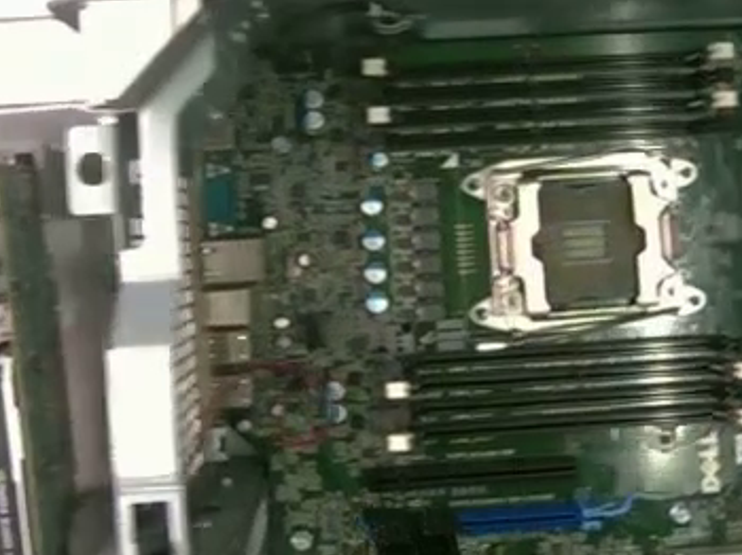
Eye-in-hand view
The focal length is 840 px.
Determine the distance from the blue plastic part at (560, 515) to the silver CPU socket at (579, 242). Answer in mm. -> 117 millimetres
